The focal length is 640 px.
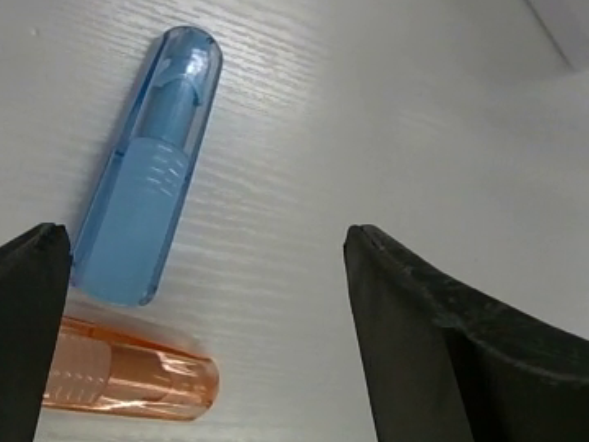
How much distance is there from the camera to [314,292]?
222mm

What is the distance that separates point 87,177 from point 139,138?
0.81 inches

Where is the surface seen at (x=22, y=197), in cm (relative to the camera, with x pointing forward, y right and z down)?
(17.7, -7.8, -0.7)

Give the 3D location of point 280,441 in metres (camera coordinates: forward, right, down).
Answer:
(0.222, -0.005, 0.073)

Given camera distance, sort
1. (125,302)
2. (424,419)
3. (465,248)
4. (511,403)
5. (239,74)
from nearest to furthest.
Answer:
1. (511,403)
2. (424,419)
3. (125,302)
4. (239,74)
5. (465,248)

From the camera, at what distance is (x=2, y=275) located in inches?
4.13

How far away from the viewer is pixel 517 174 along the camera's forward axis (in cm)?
25.8

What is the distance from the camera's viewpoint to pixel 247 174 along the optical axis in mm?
207

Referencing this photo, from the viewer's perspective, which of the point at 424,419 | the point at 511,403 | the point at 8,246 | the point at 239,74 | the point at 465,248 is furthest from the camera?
the point at 465,248

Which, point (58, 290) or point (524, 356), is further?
point (58, 290)

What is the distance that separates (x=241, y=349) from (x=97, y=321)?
0.049 metres

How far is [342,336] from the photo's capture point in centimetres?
22.9

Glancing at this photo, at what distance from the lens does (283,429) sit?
0.728 ft

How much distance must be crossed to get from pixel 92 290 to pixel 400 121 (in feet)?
0.400

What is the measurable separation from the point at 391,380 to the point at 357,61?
135mm

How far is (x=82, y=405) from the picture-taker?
17.9 centimetres

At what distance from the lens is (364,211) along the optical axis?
22.8 cm

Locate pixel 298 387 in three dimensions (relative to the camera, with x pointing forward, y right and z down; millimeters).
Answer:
(223, 1, 56)

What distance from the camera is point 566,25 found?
0.811 feet

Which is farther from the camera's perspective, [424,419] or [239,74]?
[239,74]

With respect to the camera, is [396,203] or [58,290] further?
[396,203]

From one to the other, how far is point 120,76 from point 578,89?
187 millimetres

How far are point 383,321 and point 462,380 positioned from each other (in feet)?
0.129
